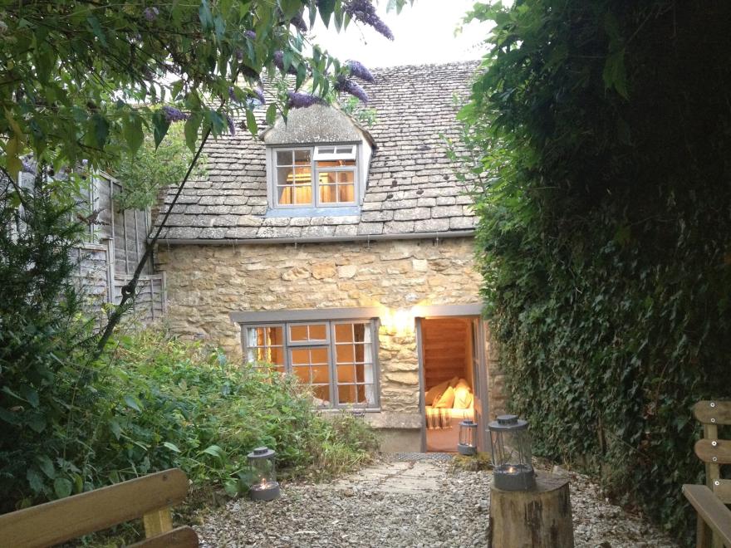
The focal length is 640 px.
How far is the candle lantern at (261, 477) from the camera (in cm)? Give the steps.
Endpoints: (262, 446), (265, 501)
Physical size ≈ 39.4 cm
Size in the image = √((265 - 262)² + (501 - 446)²) = 55 px
Distance from the camera = focal length × physical size / size in the image = 640 × 39.4 / 55 = 458.5 cm
